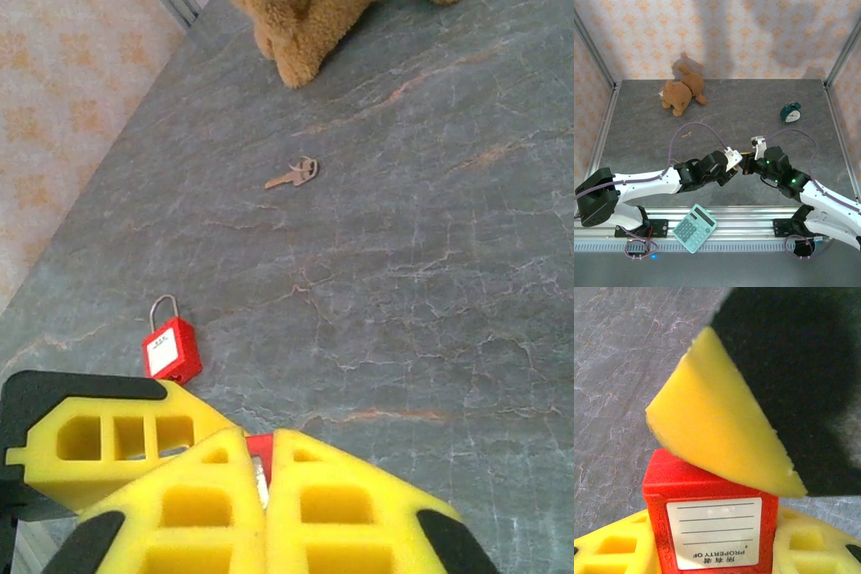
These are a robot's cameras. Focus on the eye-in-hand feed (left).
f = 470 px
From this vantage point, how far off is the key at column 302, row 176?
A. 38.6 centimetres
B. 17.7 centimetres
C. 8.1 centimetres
A. 38.6 centimetres
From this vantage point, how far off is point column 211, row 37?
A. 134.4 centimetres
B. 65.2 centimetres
B. 65.2 centimetres
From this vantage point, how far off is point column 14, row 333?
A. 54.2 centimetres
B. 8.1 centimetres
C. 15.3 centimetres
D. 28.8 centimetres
A. 54.2 centimetres
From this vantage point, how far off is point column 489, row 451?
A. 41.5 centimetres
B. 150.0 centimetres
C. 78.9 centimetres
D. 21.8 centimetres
D. 21.8 centimetres
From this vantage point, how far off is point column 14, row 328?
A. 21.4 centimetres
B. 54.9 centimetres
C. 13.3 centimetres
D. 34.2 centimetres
B. 54.9 centimetres
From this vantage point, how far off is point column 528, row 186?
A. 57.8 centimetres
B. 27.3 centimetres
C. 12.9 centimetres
B. 27.3 centimetres
